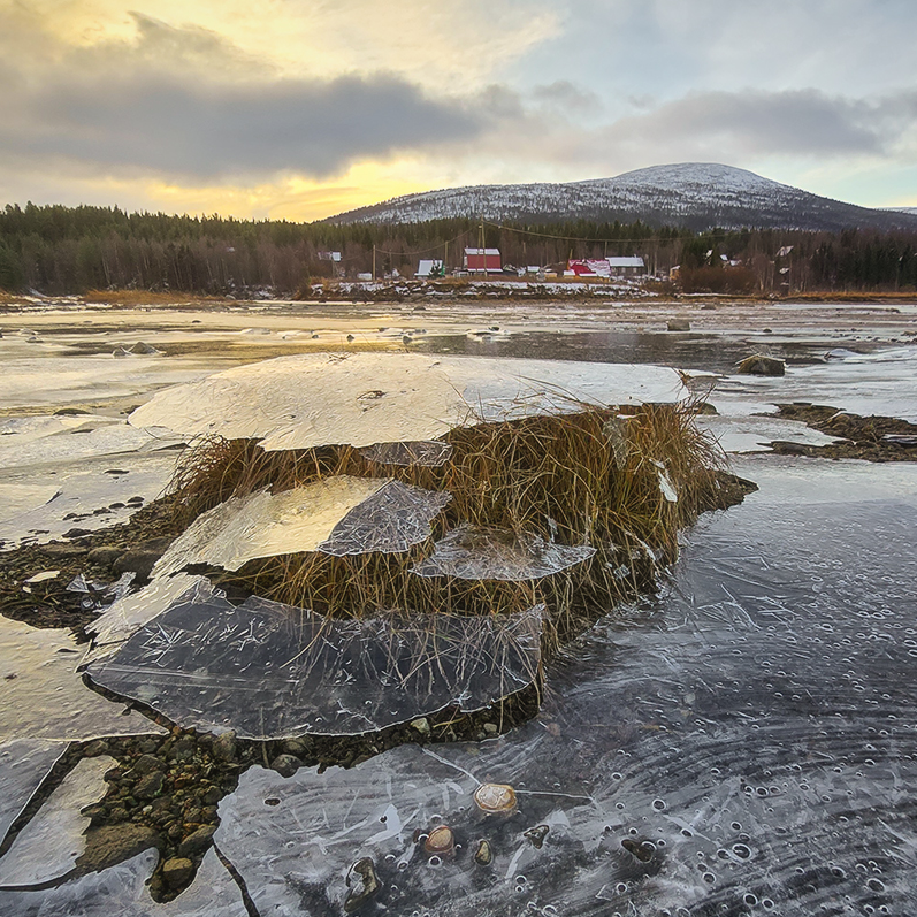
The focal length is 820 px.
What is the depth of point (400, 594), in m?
1.127
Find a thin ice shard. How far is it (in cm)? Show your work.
Location: (314, 667)
Endpoints: (86, 671), (539, 659)
Span in the image = √((539 − 86)² + (671 − 659)²) = 453 px
Actual span ≈ 56.5 cm
Depth = focal length × actual span ÷ span in the image = 820 × 56.5 ÷ 453 = 102.3 cm
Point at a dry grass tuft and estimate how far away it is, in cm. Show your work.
Location: (498, 494)
Endpoints: (178, 521), (741, 494)
Span in the image = √((741 − 178)² + (521 − 494)²) = 564 px
Actual span ≈ 89.5 cm
Depth = focal length × actual span ÷ span in the image = 820 × 89.5 ÷ 564 = 130.1 cm
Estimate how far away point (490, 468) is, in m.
1.252
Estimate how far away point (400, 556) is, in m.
1.152
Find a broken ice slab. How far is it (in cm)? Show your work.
Location: (390, 398)
Endpoints: (136, 410), (682, 382)
Span in the image = √((682 − 136)² + (410 − 382)²) = 547 px
Actual span ≈ 93.0 cm
Depth = focal length × actual span ÷ span in the image = 820 × 93.0 ÷ 547 = 139.4 cm
